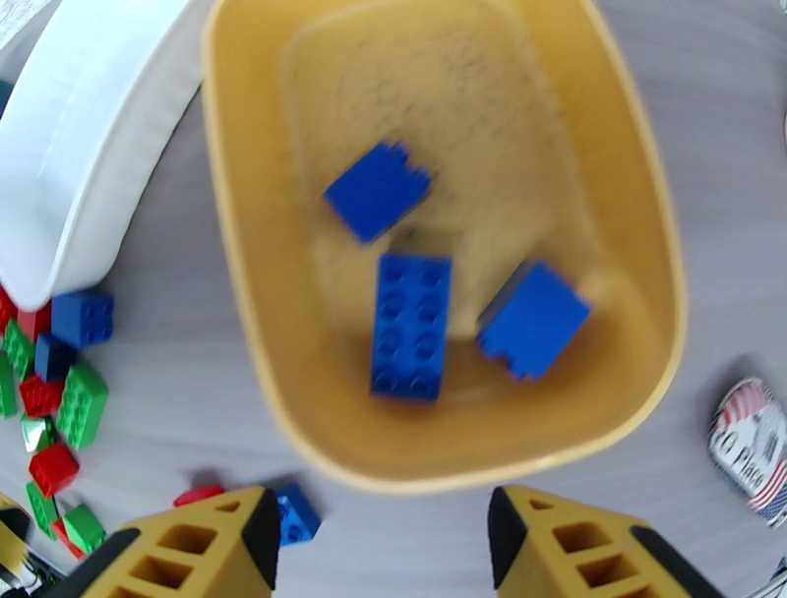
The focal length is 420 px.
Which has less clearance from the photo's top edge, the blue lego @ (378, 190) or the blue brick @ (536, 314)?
the blue lego
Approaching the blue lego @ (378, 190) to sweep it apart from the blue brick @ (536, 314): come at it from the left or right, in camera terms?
right
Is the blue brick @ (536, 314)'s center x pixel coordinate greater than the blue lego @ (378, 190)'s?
yes
